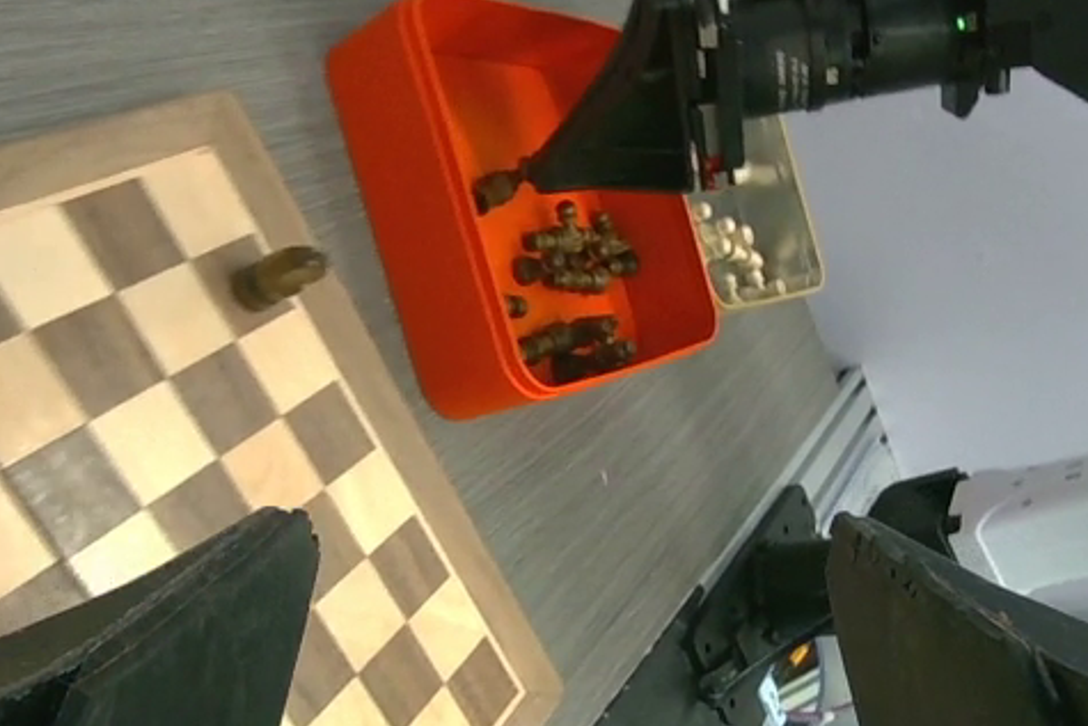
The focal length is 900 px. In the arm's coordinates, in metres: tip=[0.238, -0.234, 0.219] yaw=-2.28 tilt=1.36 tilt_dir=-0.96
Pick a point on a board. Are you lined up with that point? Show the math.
Board: at (74, 408)
Going straight down, the gripper lands at: (104, 627)
Gap right in the picture ≈ -0.021 m
Gap up in the picture ≈ 0.061 m
Picture right, in the arm's axes = (cos(yaw), sin(yaw)) = (cos(-2.28), sin(-2.28)) = (-0.651, -0.759)
Picture up, in the arm's axes = (-sin(yaw), cos(yaw)) = (0.759, -0.651)
Move = gap right · picture right + gap up · picture up = -0.021 · (-0.651, -0.759) + 0.061 · (0.759, -0.651) = (0.060, -0.024) m
New position = tip + move = (0.238, -0.234) + (0.060, -0.024) = (0.298, -0.258) m
Length of the move = √(0.060² + (-0.024)²) = 0.065 m
Lined up (within 0.02 m)? 0.065 ≥ 0.02, so no
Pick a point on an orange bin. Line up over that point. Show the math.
Orange bin: at (415, 127)
Going straight down, the gripper lands at: (104, 627)
Gap right in the picture ≈ 0.079 m
Gap up in the picture ≈ 0.212 m
Picture right, in the arm's axes = (cos(yaw), sin(yaw)) = (cos(-2.28), sin(-2.28)) = (-0.651, -0.759)
Picture up, in the arm's axes = (-sin(yaw), cos(yaw)) = (0.759, -0.651)
Move = gap right · picture right + gap up · picture up = 0.079 · (-0.651, -0.759) + 0.212 · (0.759, -0.651) = (0.109, -0.198) m
New position = tip + move = (0.238, -0.234) + (0.109, -0.198) = (0.347, -0.432) m
Length of the move = √(0.109² + (-0.198)²) = 0.226 m
Already lined up (within 0.02 m)? 0.226 ≥ 0.02, so no
